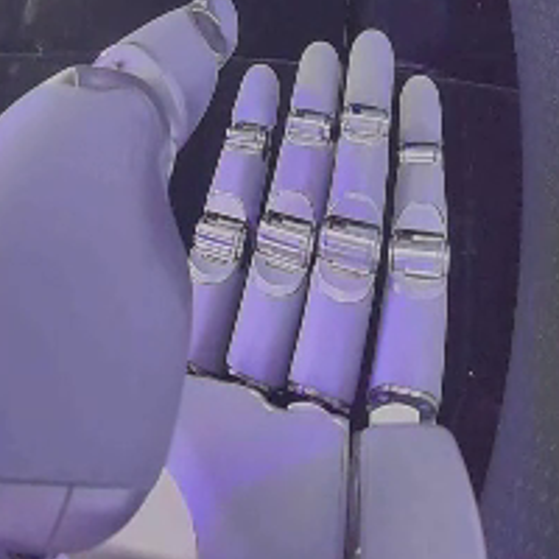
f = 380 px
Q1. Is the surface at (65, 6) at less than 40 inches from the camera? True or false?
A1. true

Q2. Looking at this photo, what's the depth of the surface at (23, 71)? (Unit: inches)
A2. The camera is 26.6 inches from the surface at (23, 71).

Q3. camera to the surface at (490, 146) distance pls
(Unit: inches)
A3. 24.7 inches from the camera.

